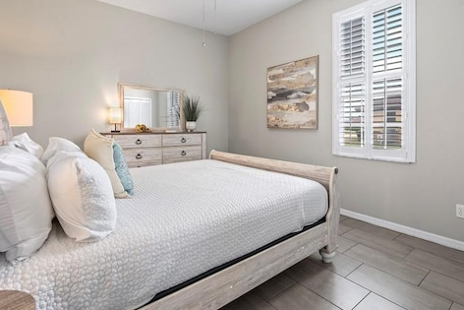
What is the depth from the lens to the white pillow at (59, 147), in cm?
158.4
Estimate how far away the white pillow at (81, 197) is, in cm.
104.8
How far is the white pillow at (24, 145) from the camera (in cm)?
173.6
